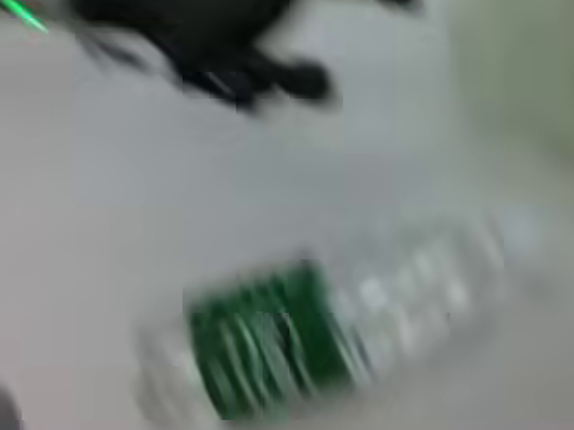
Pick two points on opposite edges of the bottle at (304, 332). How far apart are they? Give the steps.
True size ≈ 18.2 cm
Edge pixels: (141, 390), (531, 253)
Size in the image = √((531 − 141)² + (390 − 253)²) = 413 px
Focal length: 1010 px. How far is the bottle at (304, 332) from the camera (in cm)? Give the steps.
Depth = focal length × true size ÷ size in the image = 1010 × 18.2 ÷ 413 = 44.5 cm
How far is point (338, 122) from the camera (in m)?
0.61
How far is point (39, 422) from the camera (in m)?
0.48
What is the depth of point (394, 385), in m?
0.43
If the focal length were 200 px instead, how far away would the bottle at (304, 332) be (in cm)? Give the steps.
Depth = focal length × true size ÷ size in the image = 200 × 18.2 ÷ 413 = 8.8 cm
